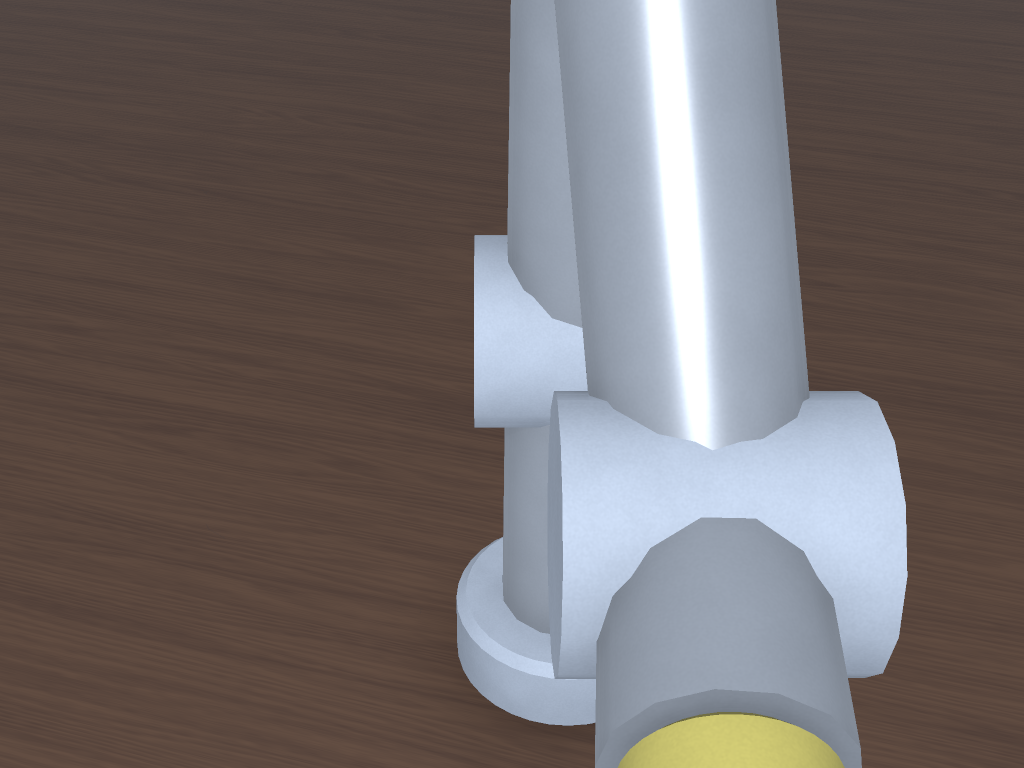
What's the distance from my viewpoint to point <440, 31>? Give it in cm. A rough figure will do.

Around 118 centimetres.

Range to point <1, 342>? Give it in cm. A rough figure will do.

Around 75 centimetres.

Checking: how far is point <283, 90> from my camera right now? Give it in cm. A rough figure will do.

Around 106 centimetres.

How far into the scene is point <307, 585>, counting from the camera? Give it in cm. A rough figure will do.

Around 59 centimetres.

What is the depth value of point <667, 469>? Give it in cm. A rough figure will do.

Around 29 centimetres.

Point <869, 737> is less than 120 centimetres from camera, true? Write 1 for yes and 0 for no.

1

Say the depth of point <531, 585>. Give it in cm. A rough figure will do.

Around 51 centimetres.

